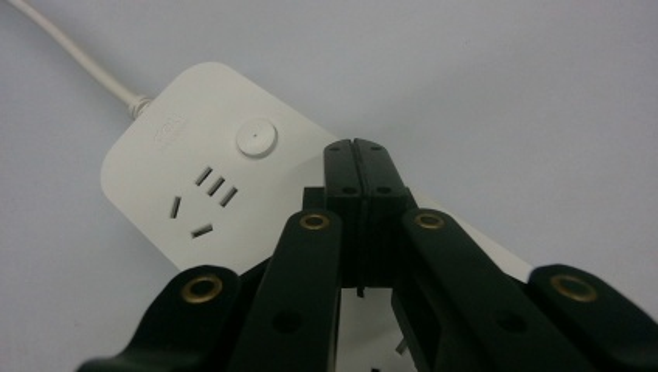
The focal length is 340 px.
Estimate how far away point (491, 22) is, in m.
0.16
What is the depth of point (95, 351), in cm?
13.6
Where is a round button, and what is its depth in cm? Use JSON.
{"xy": [256, 134], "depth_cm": 11.8}
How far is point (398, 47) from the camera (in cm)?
16.2
